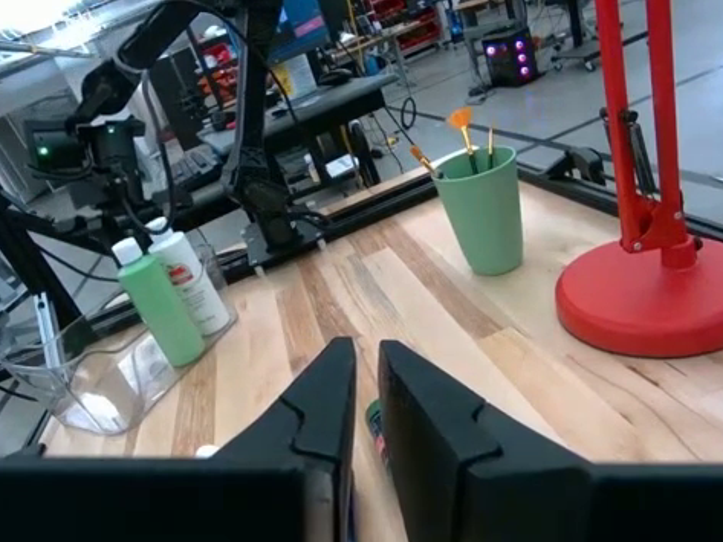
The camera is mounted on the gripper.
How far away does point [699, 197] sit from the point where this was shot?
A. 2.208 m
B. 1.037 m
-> A. 2.208 m
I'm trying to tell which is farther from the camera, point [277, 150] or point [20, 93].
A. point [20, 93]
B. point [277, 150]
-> A. point [20, 93]
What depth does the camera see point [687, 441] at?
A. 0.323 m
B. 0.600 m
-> A. 0.323 m
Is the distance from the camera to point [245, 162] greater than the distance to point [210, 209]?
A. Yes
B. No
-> B. No
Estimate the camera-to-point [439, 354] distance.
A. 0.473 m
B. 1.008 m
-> A. 0.473 m
